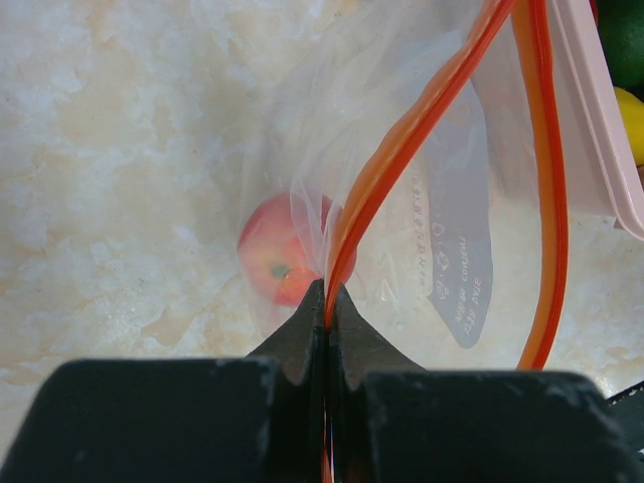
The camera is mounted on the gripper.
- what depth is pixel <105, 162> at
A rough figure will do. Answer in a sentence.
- I'd estimate 30 cm.
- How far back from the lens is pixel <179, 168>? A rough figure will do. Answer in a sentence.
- Pixel <179, 168> sits about 31 cm away.
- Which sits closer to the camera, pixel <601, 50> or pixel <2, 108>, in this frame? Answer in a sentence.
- Pretty sure it's pixel <601, 50>.
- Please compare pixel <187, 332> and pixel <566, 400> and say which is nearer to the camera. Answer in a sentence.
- Pixel <566, 400> is the nearer one.
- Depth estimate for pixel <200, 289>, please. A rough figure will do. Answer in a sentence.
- I'd say 32 cm.
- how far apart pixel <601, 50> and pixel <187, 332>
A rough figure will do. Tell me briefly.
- 34 cm
